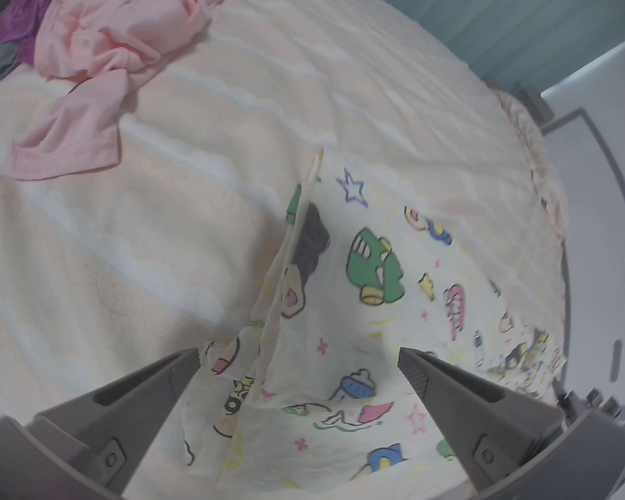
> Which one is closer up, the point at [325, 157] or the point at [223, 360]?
point at [223, 360]
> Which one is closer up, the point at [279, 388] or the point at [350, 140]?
point at [279, 388]
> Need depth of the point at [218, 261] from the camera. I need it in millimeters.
107
